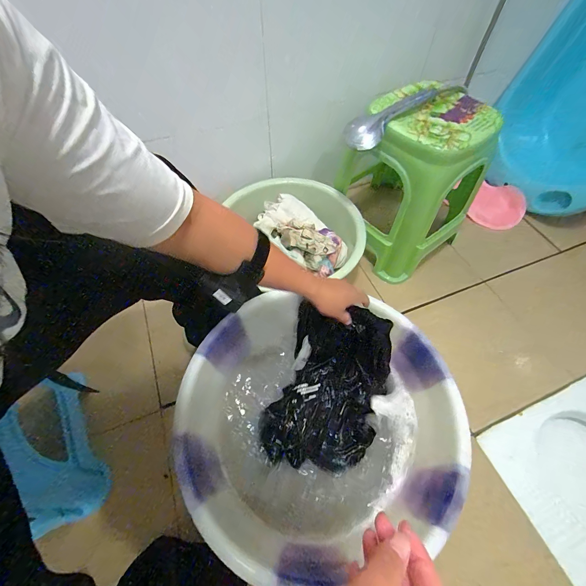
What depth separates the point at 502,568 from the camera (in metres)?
0.509

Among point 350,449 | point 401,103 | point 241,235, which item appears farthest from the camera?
point 401,103

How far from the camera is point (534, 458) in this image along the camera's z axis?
59.6cm

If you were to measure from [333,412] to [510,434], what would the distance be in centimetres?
38.5

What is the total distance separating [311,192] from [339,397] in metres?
0.532

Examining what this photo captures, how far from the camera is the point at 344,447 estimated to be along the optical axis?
0.551 meters

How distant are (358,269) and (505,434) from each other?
50.1 cm

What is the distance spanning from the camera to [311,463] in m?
0.544

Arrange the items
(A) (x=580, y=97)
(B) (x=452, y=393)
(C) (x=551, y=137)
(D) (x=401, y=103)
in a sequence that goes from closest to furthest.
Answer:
(B) (x=452, y=393) → (D) (x=401, y=103) → (A) (x=580, y=97) → (C) (x=551, y=137)

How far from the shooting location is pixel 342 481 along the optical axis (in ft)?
1.716

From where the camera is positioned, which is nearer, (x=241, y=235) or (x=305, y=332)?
(x=241, y=235)

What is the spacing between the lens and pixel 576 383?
2.182ft

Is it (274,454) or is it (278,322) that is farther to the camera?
(278,322)

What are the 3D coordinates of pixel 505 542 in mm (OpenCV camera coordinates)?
(381, 449, 523)

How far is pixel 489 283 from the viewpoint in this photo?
802mm

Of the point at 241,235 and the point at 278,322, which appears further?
the point at 278,322

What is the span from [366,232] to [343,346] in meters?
0.314

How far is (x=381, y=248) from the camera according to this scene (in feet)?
2.488

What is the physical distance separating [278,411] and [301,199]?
566mm

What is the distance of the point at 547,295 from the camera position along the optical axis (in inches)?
30.15

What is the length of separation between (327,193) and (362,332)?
402 millimetres

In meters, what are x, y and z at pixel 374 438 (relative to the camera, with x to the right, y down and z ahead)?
(0.153, 0.275, 0.550)

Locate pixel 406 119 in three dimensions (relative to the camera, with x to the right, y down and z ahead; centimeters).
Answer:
(23.4, -35.9, 60.2)
